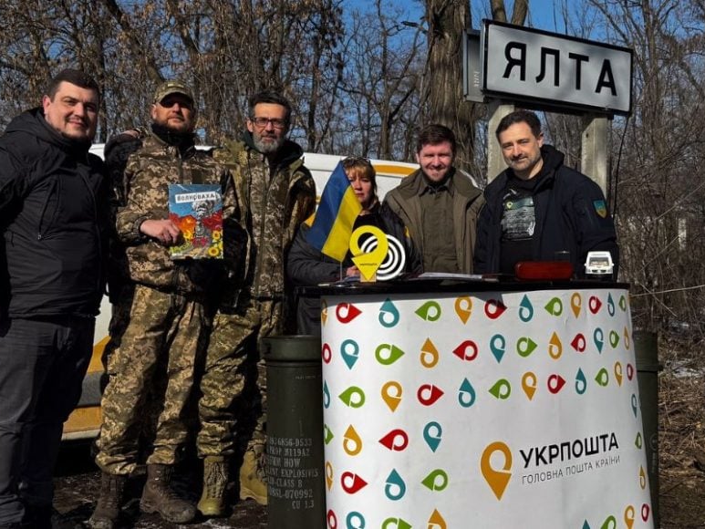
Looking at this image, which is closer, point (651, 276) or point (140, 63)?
point (651, 276)

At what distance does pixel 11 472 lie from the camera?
333cm

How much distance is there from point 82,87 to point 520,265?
1944 mm

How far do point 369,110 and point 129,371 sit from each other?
16477 millimetres

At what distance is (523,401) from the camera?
2781 mm

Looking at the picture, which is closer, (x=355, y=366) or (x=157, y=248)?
(x=355, y=366)

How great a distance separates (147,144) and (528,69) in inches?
77.8

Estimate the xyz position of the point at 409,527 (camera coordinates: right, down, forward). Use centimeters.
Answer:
(17, 81, 255)

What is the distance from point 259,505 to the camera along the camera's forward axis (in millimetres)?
4383

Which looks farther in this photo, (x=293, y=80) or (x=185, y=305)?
(x=293, y=80)

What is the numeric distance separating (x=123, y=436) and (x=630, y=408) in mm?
2254

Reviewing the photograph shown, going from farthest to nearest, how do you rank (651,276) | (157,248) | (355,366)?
(651,276), (157,248), (355,366)

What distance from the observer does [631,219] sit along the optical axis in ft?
22.1

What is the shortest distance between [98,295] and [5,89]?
12534mm

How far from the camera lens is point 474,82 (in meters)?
4.23

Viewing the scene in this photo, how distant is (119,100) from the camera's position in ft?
37.2

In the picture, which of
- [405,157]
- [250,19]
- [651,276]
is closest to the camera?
[651,276]

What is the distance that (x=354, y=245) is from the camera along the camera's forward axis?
2789mm

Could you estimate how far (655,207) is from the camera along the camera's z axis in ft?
22.1

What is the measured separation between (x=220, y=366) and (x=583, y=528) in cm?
193

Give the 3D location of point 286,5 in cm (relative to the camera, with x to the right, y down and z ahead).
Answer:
(-89, -349, 1104)

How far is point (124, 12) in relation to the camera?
12.4 metres

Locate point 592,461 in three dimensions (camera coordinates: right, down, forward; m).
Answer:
(0.85, 0.70, 2.96)
